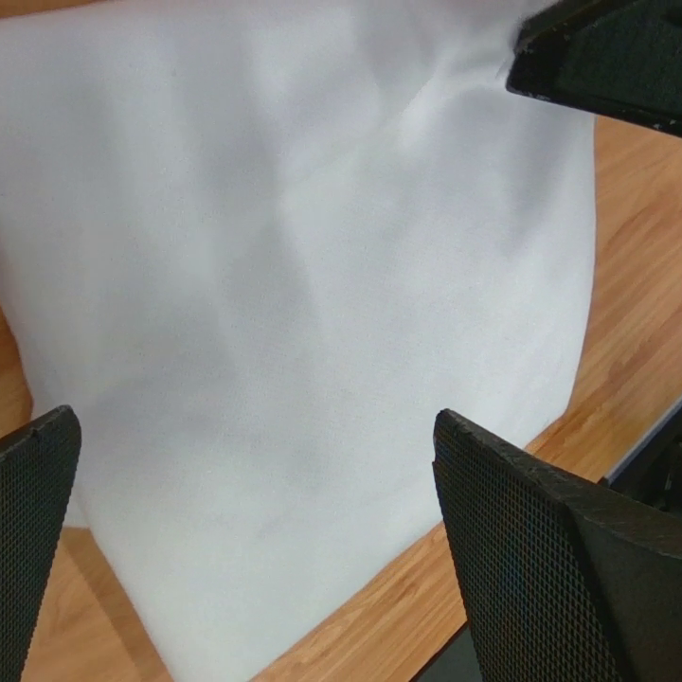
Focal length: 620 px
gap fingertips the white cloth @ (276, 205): 7.3 centimetres
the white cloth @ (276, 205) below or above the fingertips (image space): above
